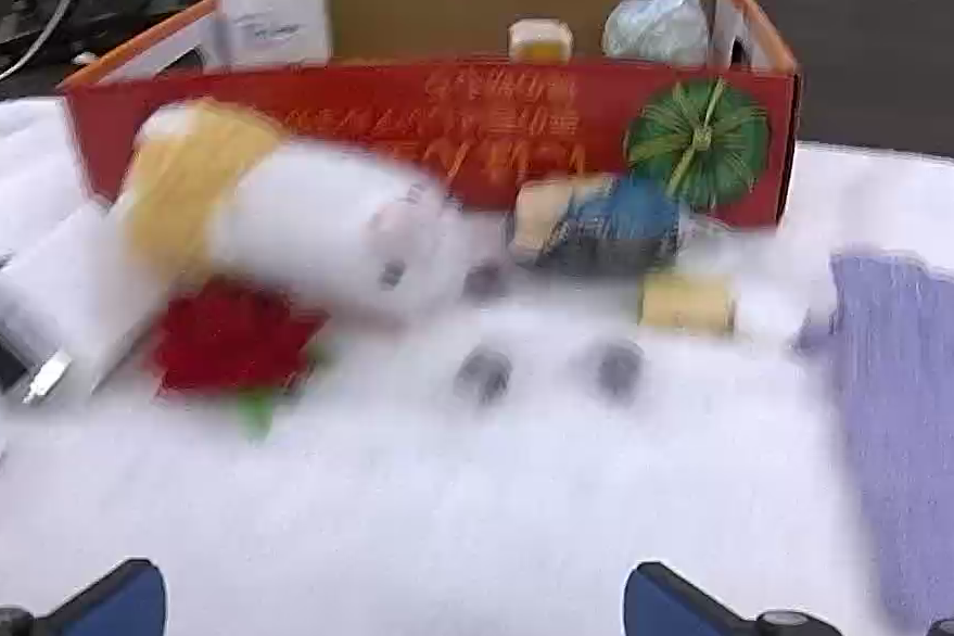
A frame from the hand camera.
Seen through the front of a slide of this image, which side holds the red flower at <228, 338>, left or right?
left
If you crop this photo from the bottom edge upward, is the plush toy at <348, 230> the last of the two to be cut away, compared with the red flower at <228, 338>?
yes
To tow the red flower at <228, 338> closer to the centre of the photo, which side of it should the rope be tied to, right or left?
right
